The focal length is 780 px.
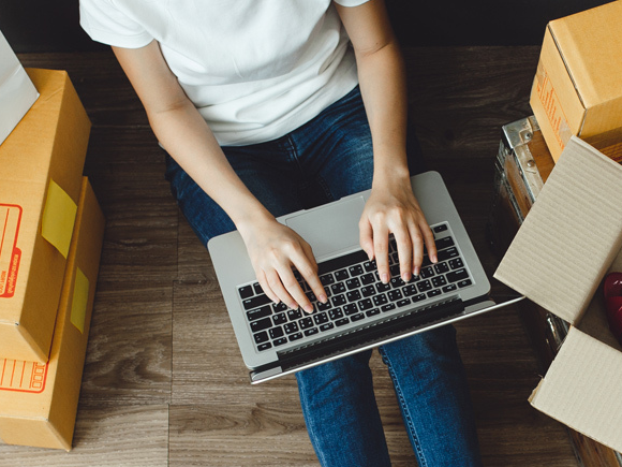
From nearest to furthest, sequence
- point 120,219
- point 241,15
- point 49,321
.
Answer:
point 241,15 → point 49,321 → point 120,219

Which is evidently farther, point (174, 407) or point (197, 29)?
point (174, 407)

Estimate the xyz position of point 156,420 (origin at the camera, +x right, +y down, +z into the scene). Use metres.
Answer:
(-0.27, 0.33, 1.41)

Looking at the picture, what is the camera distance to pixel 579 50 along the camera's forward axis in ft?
3.02

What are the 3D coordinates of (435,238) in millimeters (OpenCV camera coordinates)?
(183, 8, 1123)

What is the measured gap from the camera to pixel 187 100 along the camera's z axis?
1187 mm

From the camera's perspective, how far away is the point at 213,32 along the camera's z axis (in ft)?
3.52

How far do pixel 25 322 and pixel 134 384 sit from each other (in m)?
0.31

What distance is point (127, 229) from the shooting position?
5.10 ft

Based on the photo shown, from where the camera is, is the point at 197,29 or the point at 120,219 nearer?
the point at 197,29

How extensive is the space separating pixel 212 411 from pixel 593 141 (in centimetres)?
81

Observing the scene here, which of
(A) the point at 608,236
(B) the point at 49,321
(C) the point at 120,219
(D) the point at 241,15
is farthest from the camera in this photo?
(C) the point at 120,219

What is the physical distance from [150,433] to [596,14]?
1.00 meters

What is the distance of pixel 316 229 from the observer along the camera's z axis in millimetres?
1136

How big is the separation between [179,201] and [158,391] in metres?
0.37

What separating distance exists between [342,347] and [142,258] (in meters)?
0.61

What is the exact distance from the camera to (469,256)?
1.10 m

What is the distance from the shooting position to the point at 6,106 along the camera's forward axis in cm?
124

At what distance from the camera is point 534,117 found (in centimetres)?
113

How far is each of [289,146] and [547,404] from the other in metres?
0.63

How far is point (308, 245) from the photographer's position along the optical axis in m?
1.09

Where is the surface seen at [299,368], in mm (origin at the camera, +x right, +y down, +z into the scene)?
(-14, 181, 1046)

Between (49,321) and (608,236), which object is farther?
(49,321)
